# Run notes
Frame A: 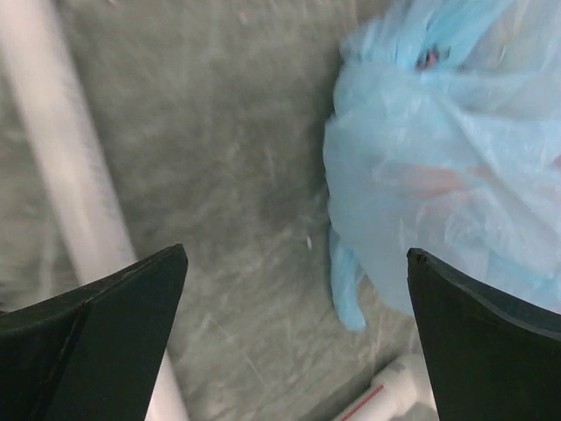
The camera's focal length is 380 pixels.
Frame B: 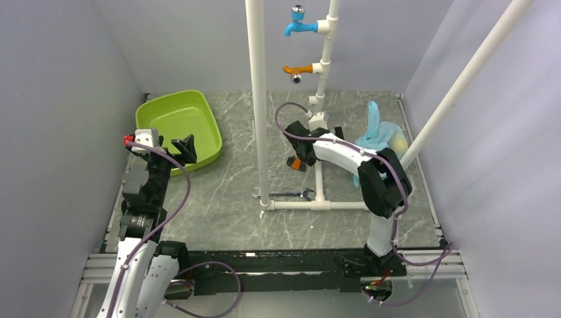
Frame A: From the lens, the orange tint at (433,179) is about 20.1 centimetres away.
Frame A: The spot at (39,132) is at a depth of 16.3 centimetres.
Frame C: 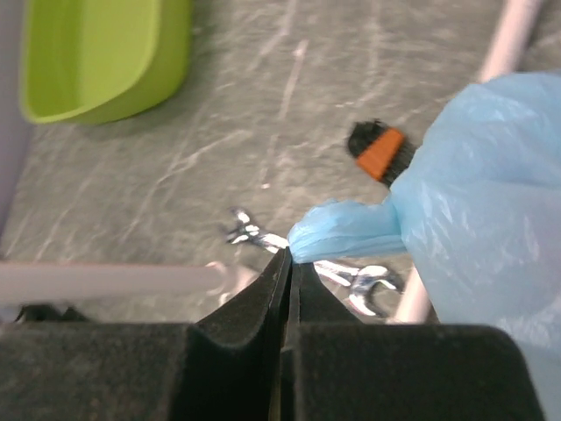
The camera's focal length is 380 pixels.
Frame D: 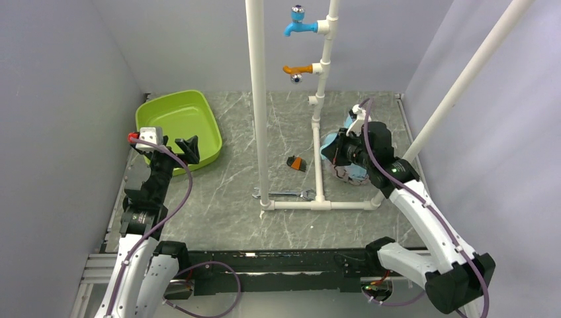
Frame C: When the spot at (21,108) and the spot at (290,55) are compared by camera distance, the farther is the spot at (21,108).
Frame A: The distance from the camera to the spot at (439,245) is 20.6 centimetres.
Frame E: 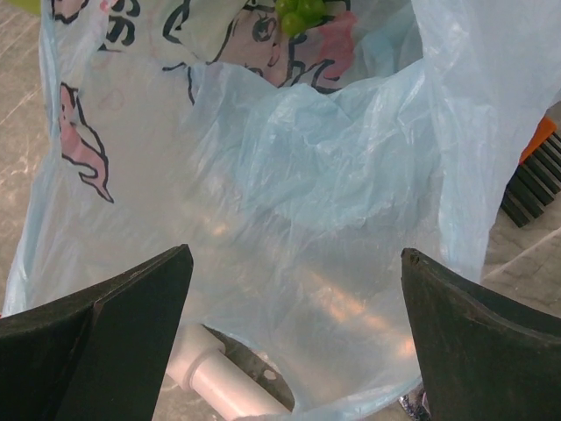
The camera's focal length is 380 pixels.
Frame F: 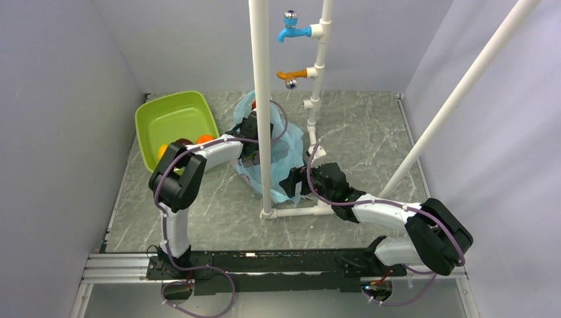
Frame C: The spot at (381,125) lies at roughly 36.6 centimetres from the camera.
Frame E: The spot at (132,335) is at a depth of 10.6 centimetres.
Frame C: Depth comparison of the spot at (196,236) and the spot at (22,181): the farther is the spot at (22,181).
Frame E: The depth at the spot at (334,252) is 18.7 centimetres.
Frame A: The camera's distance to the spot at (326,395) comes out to 28.0 centimetres.
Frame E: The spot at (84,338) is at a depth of 8.4 centimetres.
